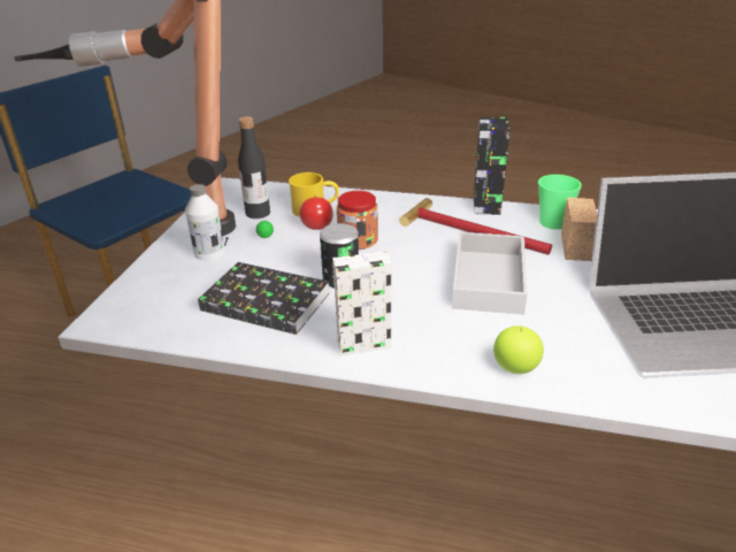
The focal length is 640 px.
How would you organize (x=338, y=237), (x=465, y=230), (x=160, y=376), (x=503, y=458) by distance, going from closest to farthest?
1. (x=338, y=237)
2. (x=465, y=230)
3. (x=503, y=458)
4. (x=160, y=376)

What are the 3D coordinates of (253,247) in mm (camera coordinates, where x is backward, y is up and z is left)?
(-1396, 61, 249)

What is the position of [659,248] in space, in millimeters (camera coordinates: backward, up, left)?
(-1185, 50, -538)

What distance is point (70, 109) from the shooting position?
2.200 m

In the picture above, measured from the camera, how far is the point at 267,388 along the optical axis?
209.9 cm

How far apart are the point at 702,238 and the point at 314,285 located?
72.2 centimetres

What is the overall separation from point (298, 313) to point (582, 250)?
59.6 cm

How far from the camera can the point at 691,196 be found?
3.765ft

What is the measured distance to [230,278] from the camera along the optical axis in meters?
1.245

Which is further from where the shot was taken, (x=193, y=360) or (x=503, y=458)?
(x=503, y=458)

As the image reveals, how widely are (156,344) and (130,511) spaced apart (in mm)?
820

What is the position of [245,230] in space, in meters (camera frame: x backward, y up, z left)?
(-1.462, 0.103, 0.279)

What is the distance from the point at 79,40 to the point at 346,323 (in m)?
0.821

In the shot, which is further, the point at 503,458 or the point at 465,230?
the point at 503,458

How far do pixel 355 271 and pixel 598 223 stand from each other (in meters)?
0.471

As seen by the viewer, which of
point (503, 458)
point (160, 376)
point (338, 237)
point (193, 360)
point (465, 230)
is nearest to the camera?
point (193, 360)

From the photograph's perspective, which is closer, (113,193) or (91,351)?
(91,351)

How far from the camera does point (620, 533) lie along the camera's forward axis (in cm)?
162.7

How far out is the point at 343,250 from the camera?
120.3cm

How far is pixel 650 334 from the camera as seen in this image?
1100 millimetres

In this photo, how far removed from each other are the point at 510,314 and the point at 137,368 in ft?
4.858

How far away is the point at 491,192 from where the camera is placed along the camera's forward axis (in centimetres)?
146.8

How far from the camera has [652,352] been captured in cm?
106.0
